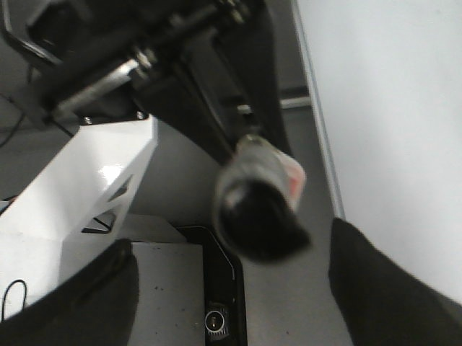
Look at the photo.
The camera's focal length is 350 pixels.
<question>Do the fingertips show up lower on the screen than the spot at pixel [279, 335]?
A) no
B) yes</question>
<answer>A)</answer>
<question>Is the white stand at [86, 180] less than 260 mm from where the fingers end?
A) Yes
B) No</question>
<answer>B)</answer>
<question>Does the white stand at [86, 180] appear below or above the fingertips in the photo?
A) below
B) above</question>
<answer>B)</answer>
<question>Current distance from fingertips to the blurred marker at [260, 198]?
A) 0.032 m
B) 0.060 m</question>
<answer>A)</answer>
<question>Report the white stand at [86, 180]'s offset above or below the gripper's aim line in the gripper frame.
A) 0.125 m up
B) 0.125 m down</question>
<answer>B)</answer>
